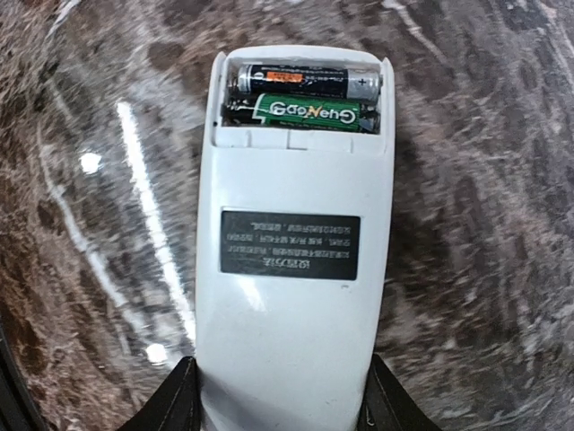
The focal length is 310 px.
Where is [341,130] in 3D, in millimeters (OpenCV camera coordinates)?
(17, -24, 81)

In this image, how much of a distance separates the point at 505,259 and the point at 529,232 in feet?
0.064

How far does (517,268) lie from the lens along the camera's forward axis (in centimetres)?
10.6

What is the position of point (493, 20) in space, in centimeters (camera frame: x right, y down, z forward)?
(11.3, -10.3, 11.1)

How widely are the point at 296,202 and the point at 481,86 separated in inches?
4.20

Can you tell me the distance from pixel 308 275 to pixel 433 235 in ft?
0.192

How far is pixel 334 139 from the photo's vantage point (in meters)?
0.079

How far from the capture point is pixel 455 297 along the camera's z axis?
106 mm

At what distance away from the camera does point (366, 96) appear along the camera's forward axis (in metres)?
0.081

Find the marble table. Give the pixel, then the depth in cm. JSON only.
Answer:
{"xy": [484, 180], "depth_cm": 10.8}

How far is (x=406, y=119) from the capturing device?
109mm

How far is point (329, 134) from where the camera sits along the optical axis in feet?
0.261

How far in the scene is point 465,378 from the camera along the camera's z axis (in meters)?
0.105

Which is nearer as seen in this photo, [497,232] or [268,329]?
[268,329]

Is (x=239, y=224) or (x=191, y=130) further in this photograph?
(x=191, y=130)

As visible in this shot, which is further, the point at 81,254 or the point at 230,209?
the point at 81,254

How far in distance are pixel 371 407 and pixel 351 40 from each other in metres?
0.133

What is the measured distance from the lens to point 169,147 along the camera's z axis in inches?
4.26
